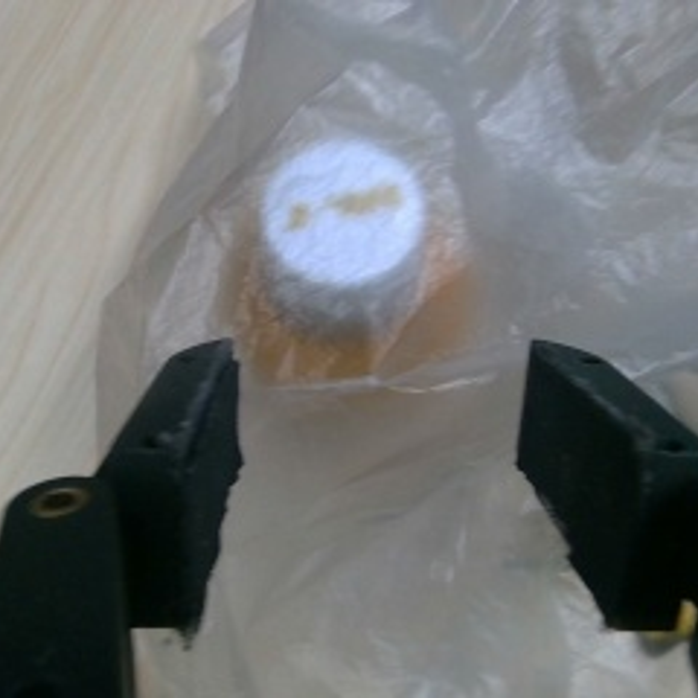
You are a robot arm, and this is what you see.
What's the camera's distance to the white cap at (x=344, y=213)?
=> About 0.114 meters.
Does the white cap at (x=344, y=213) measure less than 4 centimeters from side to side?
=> yep
